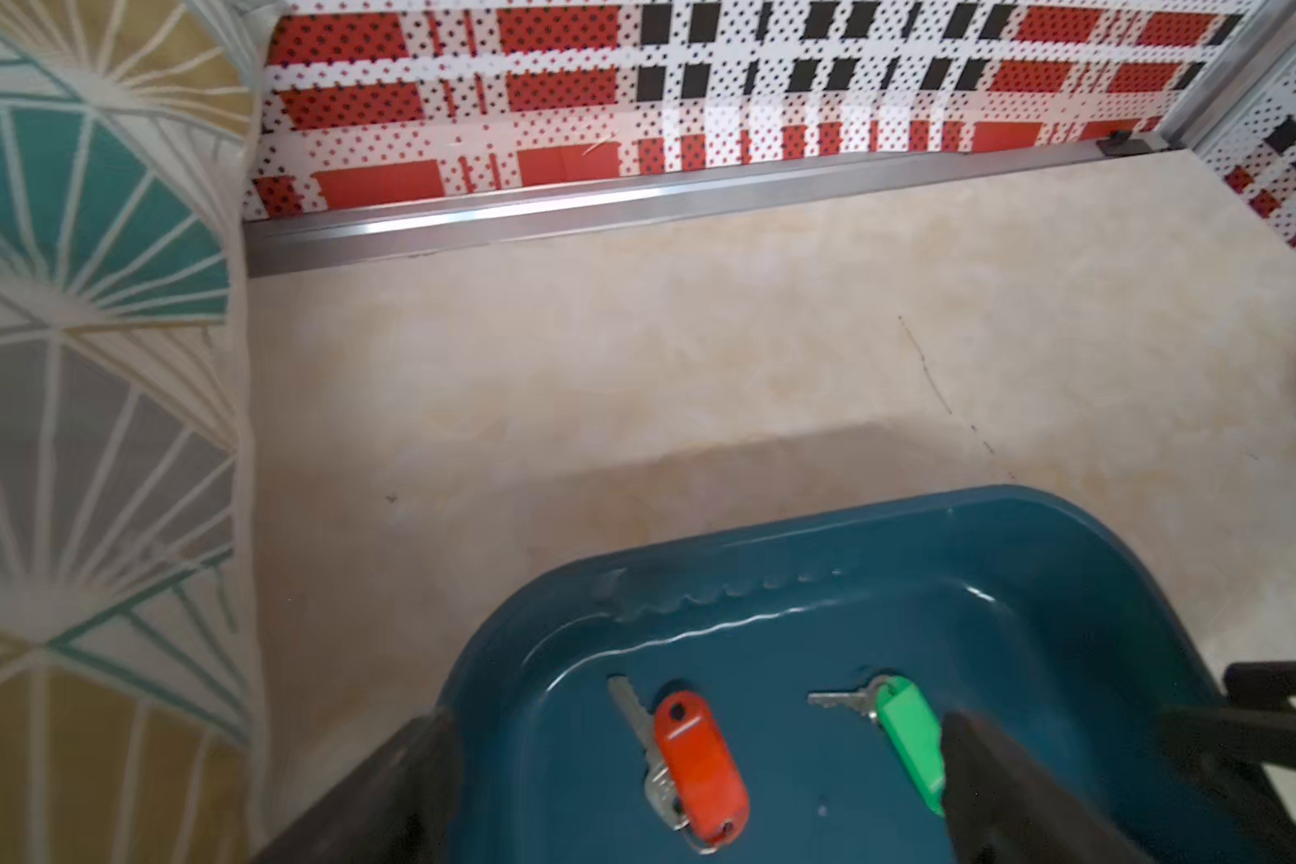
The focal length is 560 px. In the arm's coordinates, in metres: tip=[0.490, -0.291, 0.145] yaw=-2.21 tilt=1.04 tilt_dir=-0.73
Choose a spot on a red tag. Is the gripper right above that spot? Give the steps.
Red tag: at (699, 776)
Spot straight below the gripper: (644, 775)
Gap right in the image ≈ 0.020 m
Gap up in the image ≈ 0.000 m
Image right, in the arm's axes = (cos(yaw), sin(yaw)) = (cos(-2.21), sin(-2.21)) = (-0.597, -0.803)
Image up, in the arm's axes = (-sin(yaw), cos(yaw)) = (0.803, -0.597)
Move = gap right × image right + gap up × image up = 0.020 × (-0.597, -0.803) + 0.000 × (0.803, -0.597) = (-0.012, -0.016) m
Goal = tip + move = (0.490, -0.291) + (-0.012, -0.016) = (0.478, -0.307) m
Length of the move = √((-0.012)² + (-0.016)²) = 0.02000 m
Lined up (within 0.02 m)? 0.02000 ≥ 0.02, so no
